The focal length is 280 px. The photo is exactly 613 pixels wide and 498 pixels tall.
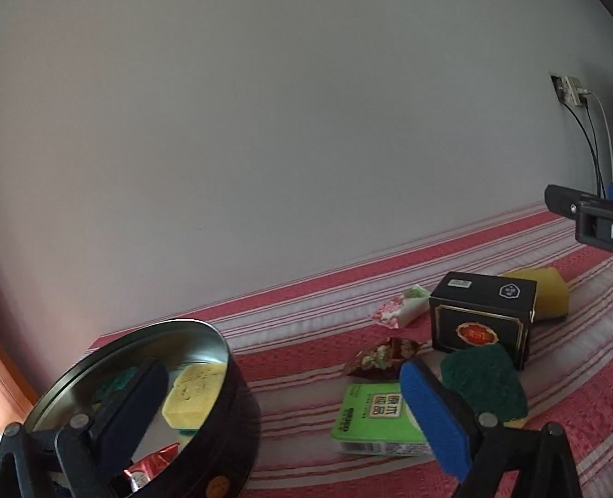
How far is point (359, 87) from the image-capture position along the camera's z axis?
1.324 feet

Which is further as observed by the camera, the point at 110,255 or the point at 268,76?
the point at 110,255

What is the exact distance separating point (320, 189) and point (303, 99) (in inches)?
6.00

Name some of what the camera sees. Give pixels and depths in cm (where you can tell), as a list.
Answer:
- red packet (150, 464)
- dark green scourer (481, 386): 13.1 cm

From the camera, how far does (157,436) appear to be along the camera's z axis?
0.627 feet

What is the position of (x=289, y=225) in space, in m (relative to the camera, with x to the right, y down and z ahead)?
(-0.029, -0.039, 0.466)

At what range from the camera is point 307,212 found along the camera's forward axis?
460 millimetres

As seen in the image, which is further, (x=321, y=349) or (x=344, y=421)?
(x=321, y=349)

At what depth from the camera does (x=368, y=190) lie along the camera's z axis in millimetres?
454

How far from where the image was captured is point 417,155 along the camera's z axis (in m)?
0.439

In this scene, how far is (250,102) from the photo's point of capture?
405 millimetres

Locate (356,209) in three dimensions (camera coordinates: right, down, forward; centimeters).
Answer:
(8.3, -6.6, 46.2)

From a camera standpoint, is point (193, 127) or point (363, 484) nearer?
point (363, 484)

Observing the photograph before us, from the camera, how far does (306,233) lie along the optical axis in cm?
47.0

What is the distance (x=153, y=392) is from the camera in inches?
3.18

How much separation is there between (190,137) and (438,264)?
42.8 cm

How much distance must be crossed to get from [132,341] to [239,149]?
32.4 centimetres

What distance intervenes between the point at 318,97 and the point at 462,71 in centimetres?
29.1
